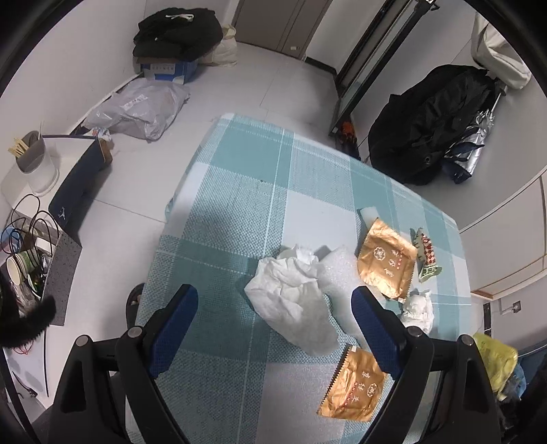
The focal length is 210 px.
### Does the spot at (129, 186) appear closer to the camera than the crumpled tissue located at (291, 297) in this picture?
No.

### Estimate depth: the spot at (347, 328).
13.9 centimeters.

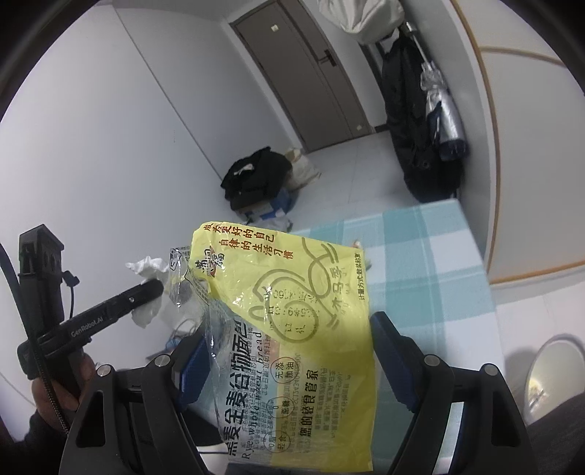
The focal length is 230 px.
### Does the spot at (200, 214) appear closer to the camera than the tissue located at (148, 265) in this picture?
No.

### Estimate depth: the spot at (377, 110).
193.2 centimeters.

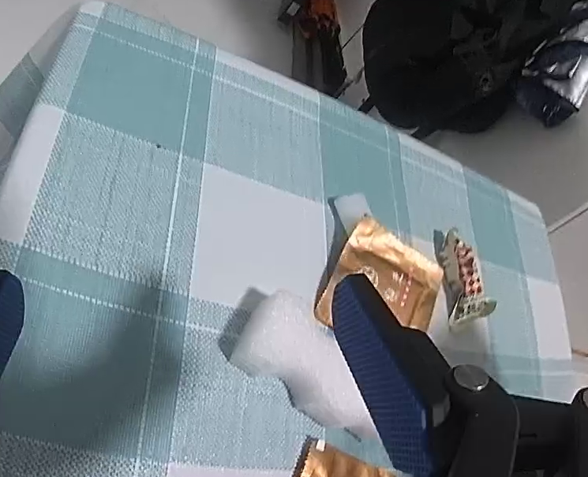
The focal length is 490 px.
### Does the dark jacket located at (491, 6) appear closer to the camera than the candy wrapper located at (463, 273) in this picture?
No.

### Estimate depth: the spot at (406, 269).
26.2 centimeters.

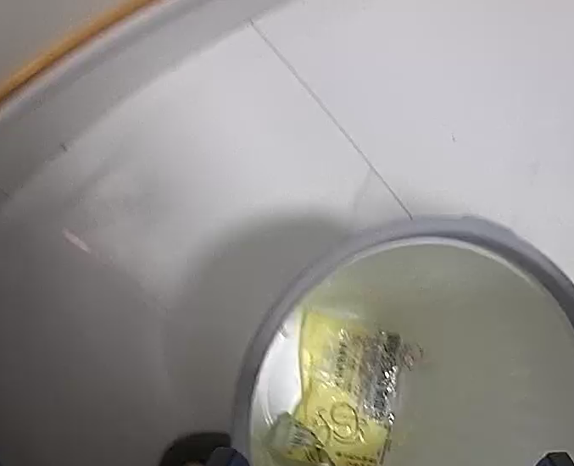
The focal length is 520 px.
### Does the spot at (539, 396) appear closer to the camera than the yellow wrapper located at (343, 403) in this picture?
Yes.

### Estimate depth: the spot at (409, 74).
52.0 centimeters.

